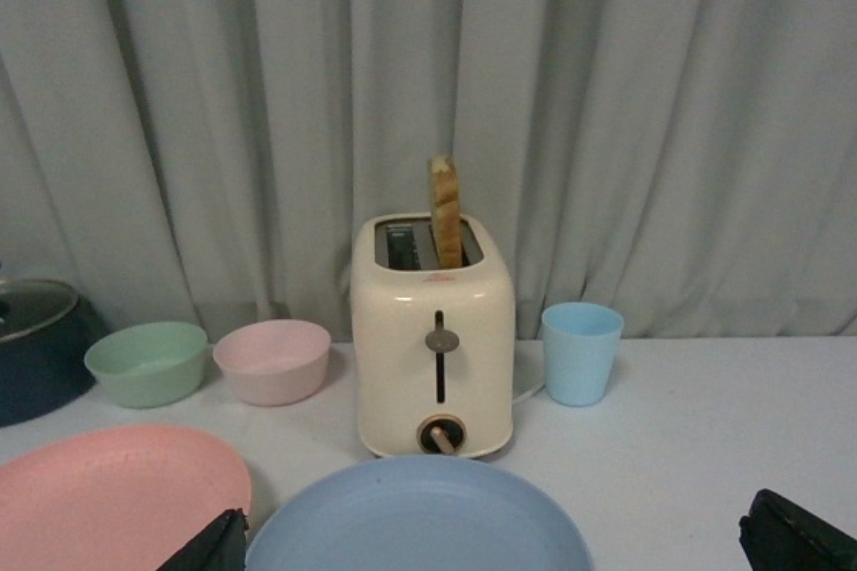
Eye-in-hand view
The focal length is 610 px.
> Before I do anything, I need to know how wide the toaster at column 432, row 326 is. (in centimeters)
12.6 cm.
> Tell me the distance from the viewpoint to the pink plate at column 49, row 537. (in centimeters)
45.4 cm.
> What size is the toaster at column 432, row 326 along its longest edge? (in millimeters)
197 mm.
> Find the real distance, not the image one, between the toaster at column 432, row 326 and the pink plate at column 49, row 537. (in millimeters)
327 mm.
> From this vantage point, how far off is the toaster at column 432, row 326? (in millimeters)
451 mm.
